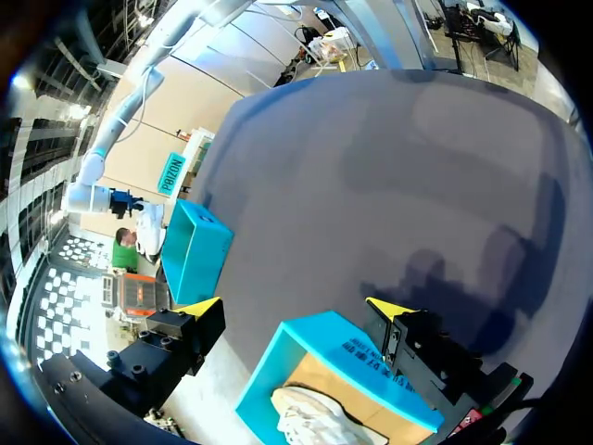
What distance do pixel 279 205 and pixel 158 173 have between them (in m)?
2.25

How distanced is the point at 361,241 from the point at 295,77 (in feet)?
8.72

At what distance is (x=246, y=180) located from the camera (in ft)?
2.16

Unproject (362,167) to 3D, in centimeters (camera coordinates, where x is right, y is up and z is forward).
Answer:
(14.4, 12.7, 38.5)

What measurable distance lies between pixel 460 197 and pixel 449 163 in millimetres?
69

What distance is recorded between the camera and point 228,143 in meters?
0.86

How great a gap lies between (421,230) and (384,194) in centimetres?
9.9

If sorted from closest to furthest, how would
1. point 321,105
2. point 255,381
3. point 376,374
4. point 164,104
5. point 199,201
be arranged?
1. point 376,374
2. point 255,381
3. point 321,105
4. point 199,201
5. point 164,104

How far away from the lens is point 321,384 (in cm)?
31.4

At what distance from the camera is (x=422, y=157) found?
0.991ft

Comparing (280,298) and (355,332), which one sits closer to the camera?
(355,332)

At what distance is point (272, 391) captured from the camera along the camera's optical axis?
342mm

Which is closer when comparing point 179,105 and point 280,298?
point 280,298

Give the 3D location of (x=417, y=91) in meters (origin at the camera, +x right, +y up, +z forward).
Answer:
(0.295, 0.326, 0.316)

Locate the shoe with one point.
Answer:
(315, 418)

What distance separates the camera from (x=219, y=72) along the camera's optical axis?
160.7 cm

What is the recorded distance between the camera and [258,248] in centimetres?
53.7

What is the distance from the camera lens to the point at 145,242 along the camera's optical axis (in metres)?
0.51
